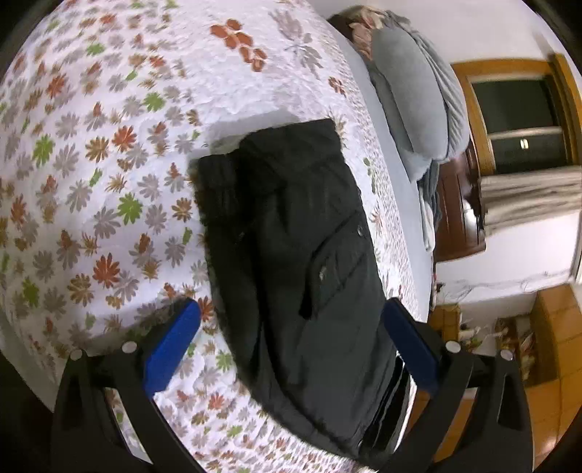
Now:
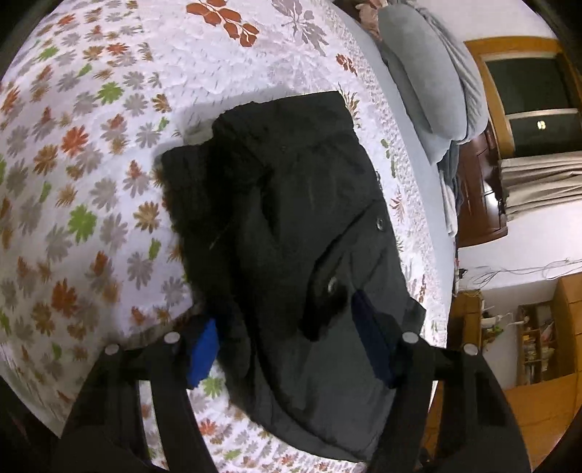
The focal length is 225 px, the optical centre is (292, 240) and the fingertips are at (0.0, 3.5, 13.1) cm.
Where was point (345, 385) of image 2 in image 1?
[330, 367]
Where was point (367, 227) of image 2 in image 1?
[350, 233]
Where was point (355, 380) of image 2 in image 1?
[339, 364]
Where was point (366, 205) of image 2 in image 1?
[349, 215]
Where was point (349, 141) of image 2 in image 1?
[338, 161]
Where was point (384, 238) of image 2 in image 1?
[363, 244]
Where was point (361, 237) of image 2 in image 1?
[344, 240]
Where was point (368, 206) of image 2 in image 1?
[351, 215]
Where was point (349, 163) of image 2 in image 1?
[338, 180]
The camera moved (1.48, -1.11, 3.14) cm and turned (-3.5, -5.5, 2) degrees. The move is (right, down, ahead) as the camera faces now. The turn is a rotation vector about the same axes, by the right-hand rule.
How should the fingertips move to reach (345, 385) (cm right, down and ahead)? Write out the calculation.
Same point in image 1: (330, 367)
Lens distortion: too large to triangulate
Depth by eye ≈ 14.1 cm
Right of the camera ≈ 4.0 cm
Down from the camera ≈ 11.0 cm
Offset = (right, down, depth) − fingertips = (4.0, 11.0, 14.1) − (0.0, 3.5, 13.1) = (4.0, 7.5, 1.0) cm
Between the fingers? no
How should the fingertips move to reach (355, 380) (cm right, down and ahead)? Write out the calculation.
Same point in image 1: (339, 364)
Lens distortion: too large to triangulate
Depth by eye ≈ 15.0 cm
Right of the camera ≈ 5.1 cm
Down from the camera ≈ 11.2 cm
Offset = (right, down, depth) − fingertips = (5.1, 11.2, 15.0) − (0.0, 3.5, 13.1) = (5.1, 7.7, 1.9) cm
Between the fingers? no
